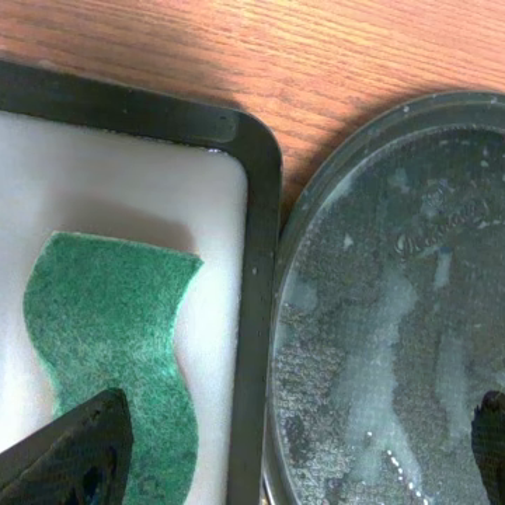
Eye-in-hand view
Along where the gripper points, the separation between its tips and the green sponge located at column 125, row 344 is 8.1 cm.
Relative to the gripper, the green sponge located at column 125, row 344 is on the left.
